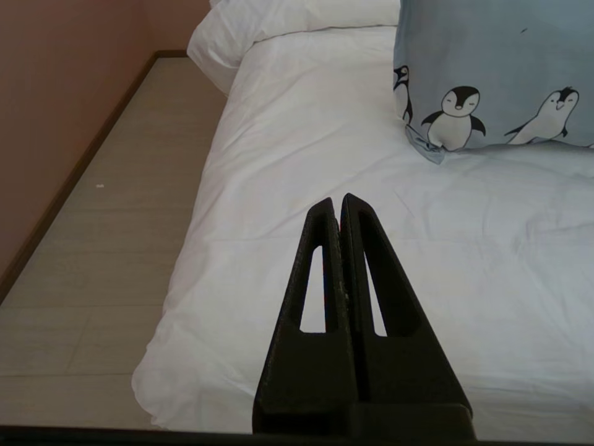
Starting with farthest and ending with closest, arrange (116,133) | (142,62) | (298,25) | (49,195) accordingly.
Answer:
(142,62) > (116,133) > (49,195) > (298,25)

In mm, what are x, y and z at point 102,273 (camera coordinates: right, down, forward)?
(-585, 152, 1210)

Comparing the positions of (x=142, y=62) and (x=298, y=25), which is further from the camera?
(x=142, y=62)

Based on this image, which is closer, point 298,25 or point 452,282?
point 452,282

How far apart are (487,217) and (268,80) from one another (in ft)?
1.654

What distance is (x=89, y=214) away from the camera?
1.406 meters

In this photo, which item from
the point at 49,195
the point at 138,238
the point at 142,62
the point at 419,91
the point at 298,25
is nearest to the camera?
the point at 419,91

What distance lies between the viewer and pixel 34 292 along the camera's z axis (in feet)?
3.829

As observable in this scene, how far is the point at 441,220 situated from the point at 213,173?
1.068 feet

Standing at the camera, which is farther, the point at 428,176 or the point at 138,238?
the point at 138,238

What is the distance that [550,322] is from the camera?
1.270 feet

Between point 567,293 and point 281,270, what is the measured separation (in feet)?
0.975

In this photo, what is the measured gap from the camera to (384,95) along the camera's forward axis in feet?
2.409

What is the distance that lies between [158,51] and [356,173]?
7.552 feet

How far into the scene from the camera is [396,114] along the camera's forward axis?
68.0 centimetres

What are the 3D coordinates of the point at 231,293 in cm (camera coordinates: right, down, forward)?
(-6.9, 7.4, 42.4)

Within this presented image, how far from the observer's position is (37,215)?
1.337 m

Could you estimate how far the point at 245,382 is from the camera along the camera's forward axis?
391 millimetres

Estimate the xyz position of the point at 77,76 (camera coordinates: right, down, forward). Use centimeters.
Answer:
(-87.5, -58.4, 161.1)

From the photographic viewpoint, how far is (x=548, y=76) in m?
0.469

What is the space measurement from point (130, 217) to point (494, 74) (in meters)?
1.225

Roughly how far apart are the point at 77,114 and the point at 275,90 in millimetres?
1195

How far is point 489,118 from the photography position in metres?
0.525
